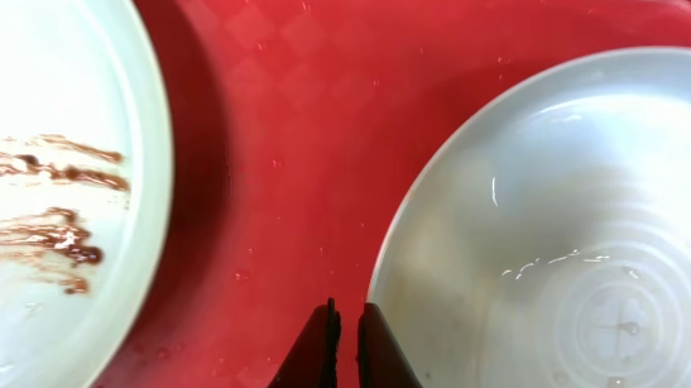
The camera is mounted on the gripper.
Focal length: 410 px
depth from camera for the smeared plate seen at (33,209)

12.2 cm

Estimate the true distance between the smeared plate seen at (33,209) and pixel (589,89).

17.9 cm

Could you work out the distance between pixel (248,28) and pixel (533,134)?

10.0 cm

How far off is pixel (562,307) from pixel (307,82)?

11.5 cm

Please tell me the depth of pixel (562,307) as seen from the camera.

13.9 cm

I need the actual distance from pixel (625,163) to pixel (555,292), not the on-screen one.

5.1 cm

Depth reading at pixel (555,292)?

13.9 cm

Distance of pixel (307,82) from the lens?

13.6 cm

